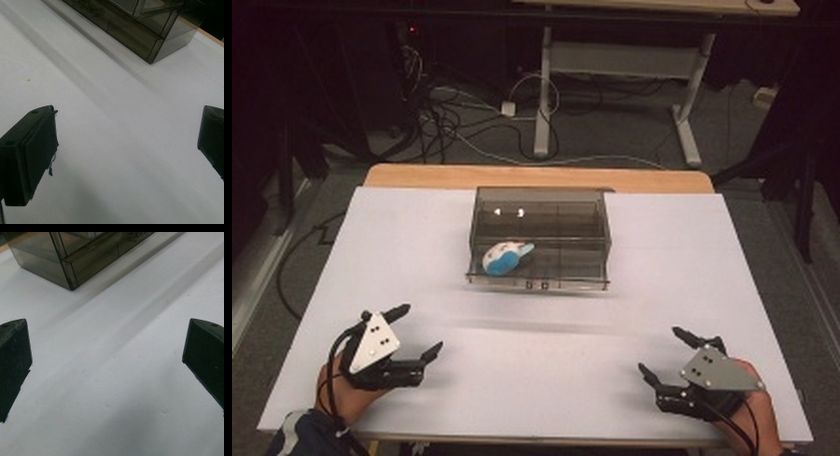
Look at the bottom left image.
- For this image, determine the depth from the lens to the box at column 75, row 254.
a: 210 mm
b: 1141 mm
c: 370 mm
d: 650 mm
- a: 210 mm
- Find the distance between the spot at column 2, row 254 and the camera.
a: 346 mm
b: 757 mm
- a: 346 mm
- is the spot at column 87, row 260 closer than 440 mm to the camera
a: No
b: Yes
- b: Yes
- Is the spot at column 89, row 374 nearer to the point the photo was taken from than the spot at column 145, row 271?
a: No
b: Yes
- b: Yes
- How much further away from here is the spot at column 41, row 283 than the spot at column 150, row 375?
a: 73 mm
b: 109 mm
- b: 109 mm
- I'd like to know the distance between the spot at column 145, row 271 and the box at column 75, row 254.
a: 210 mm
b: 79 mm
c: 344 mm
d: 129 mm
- b: 79 mm
